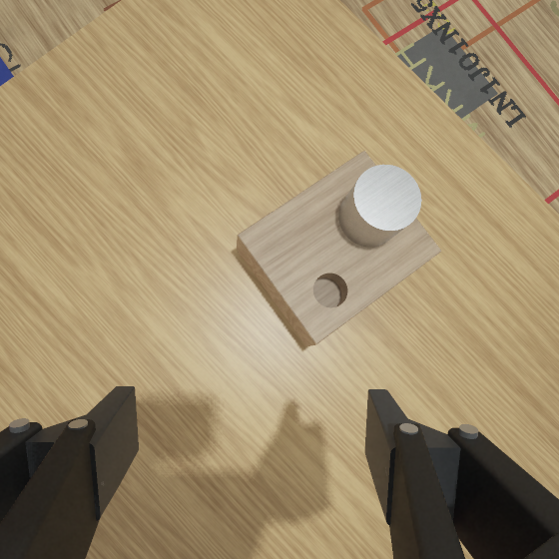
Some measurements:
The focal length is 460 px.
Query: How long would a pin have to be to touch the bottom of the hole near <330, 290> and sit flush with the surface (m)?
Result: approx. 0.015 metres
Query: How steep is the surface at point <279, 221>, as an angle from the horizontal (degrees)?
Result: approx. 0°
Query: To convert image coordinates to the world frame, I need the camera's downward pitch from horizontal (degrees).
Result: approx. 78°
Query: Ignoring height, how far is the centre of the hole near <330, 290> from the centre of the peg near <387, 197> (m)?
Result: approx. 0.048 metres
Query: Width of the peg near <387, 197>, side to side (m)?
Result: approx. 0.034 metres
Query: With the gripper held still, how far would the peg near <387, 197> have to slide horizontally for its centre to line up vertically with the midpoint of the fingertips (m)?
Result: approx. 0.120 metres
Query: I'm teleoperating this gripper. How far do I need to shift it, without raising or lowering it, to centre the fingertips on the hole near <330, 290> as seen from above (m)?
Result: approx. 0.073 metres
